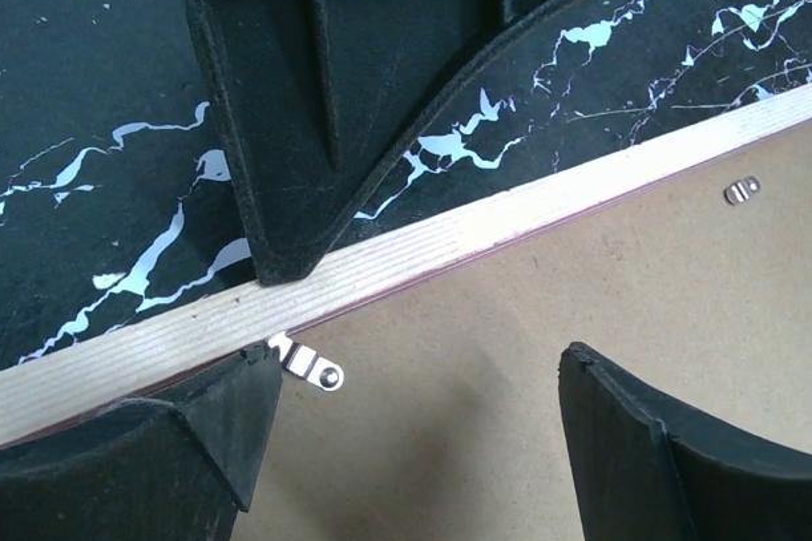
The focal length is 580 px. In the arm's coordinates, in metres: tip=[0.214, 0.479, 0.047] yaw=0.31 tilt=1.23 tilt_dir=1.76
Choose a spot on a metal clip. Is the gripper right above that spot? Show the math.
Metal clip: pixel (299, 359)
Where the gripper would land: (395, 367)
Offset right in the image ≈ -0.027 m
Offset up in the image ≈ 0.001 m
Image right, in the arm's axes = (cos(yaw), sin(yaw)) = (cos(0.31), sin(0.31)) = (0.952, 0.305)
Image up, in the arm's axes = (-sin(yaw), cos(yaw)) = (-0.305, 0.952)
Move = offset right × image right + offset up × image up = -0.027 × (0.952, 0.305) + 0.001 × (-0.305, 0.952) = (-0.026, -0.007) m
Target = tip + move = (0.214, 0.479) + (-0.026, -0.007) = (0.188, 0.472) m
Length of the move = √((-0.026)² + (-0.007)²) = 0.027 m
Lined up (within 0.02 m)? 0.027 ≥ 0.02, so no
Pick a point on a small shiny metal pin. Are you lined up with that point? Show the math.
Small shiny metal pin: pixel (742, 190)
Where the gripper would land: (395, 367)
Offset right in the image ≈ 0.146 m
Offset up in the image ≈ 0.081 m
Image right, in the arm's axes = (cos(yaw), sin(yaw)) = (cos(0.31), sin(0.31)) = (0.952, 0.305)
Image up, in the arm's axes = (-sin(yaw), cos(yaw)) = (-0.305, 0.952)
Move = offset right × image right + offset up × image up = 0.146 × (0.952, 0.305) + 0.081 × (-0.305, 0.952) = (0.114, 0.122) m
Target = tip + move = (0.214, 0.479) + (0.114, 0.122) = (0.328, 0.601) m
Length of the move = √(0.114² + 0.122²) = 0.167 m
Lined up (within 0.02 m)? 0.167 ≥ 0.02, so no
